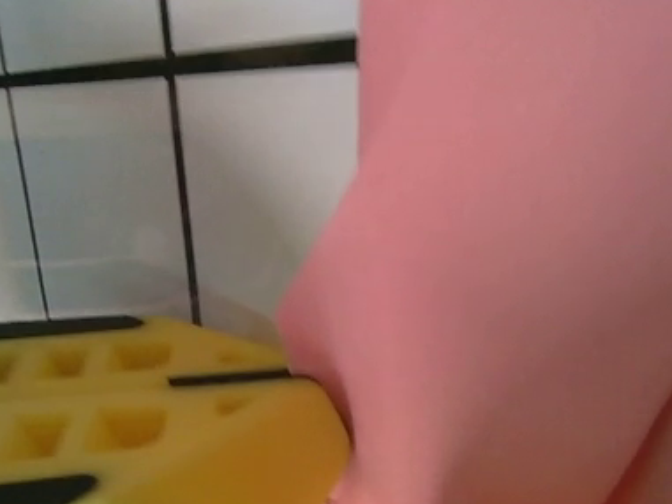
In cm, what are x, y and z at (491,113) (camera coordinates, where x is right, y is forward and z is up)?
(1.7, 7.9, 1.5)

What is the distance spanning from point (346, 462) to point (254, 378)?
0.020 m

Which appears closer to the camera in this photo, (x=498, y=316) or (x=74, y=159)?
(x=498, y=316)

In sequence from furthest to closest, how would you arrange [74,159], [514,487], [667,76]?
[74,159] > [514,487] > [667,76]

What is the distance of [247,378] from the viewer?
0.108 metres

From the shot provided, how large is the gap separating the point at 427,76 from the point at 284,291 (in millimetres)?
47

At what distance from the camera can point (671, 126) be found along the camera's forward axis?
63 mm

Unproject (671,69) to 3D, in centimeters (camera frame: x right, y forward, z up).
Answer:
(3.0, 6.2, 1.6)

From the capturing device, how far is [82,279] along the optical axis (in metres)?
0.195

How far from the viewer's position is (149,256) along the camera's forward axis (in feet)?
0.519

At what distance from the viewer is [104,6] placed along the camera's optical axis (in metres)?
0.152

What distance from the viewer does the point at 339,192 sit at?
0.337 ft

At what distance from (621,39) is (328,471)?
0.072 meters

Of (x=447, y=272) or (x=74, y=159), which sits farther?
(x=74, y=159)

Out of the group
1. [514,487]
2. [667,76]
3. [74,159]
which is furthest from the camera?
[74,159]

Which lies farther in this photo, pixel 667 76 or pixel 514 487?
pixel 514 487

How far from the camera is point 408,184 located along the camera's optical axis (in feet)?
0.297

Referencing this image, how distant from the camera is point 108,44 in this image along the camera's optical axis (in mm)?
154

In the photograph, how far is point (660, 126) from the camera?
64 mm

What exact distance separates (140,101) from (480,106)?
0.291 ft

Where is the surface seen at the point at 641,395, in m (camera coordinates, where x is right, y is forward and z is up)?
(0.032, 0.069, -0.015)

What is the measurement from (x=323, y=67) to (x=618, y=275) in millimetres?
52

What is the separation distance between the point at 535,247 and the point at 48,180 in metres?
0.160
